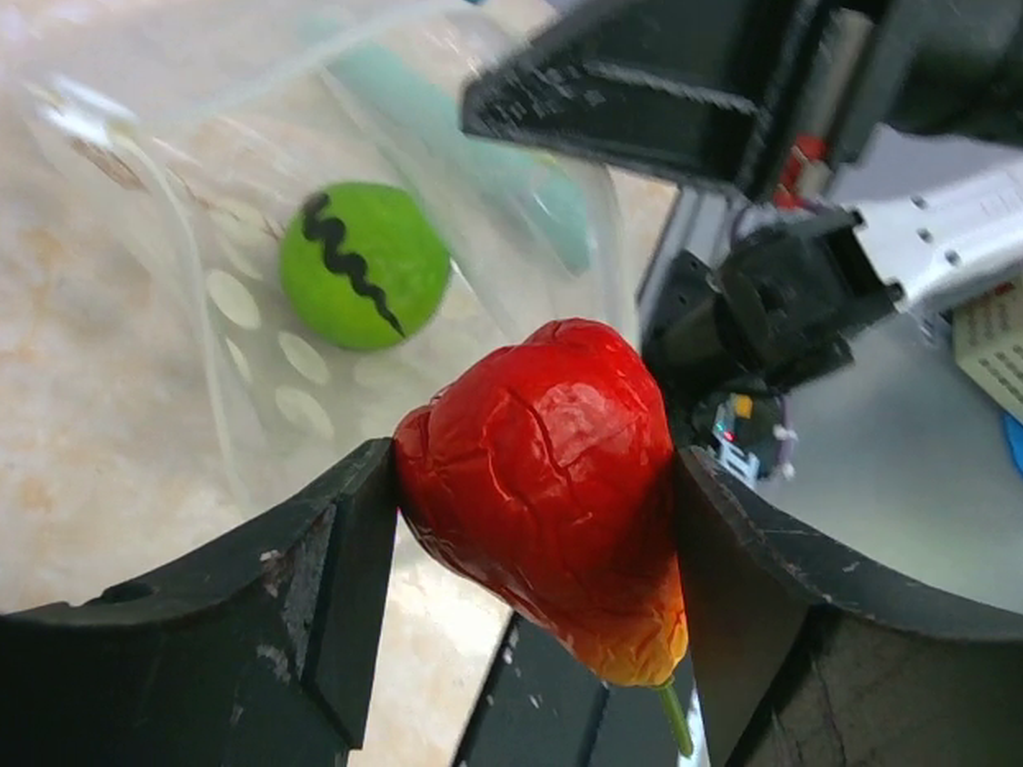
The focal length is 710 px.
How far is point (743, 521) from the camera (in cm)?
9.9
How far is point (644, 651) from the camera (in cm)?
13.6
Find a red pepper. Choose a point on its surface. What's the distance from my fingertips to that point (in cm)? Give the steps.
Where the fingertips would meet: at (532, 465), depth: about 14.9 cm
Red pepper: at (532, 454), depth: about 12.2 cm
Forward = object depth - fingertip depth = 12.2 - 14.9 = -2.7 cm
Right of the fingertips: about 0.0 cm
Down from the fingertips: about -0.5 cm
Distance = sqrt(forward^2 + right^2 + down^2) = sqrt((-2.7)^2 + 0.0^2 + (-0.5)^2) = 2.7 cm
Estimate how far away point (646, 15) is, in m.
0.180
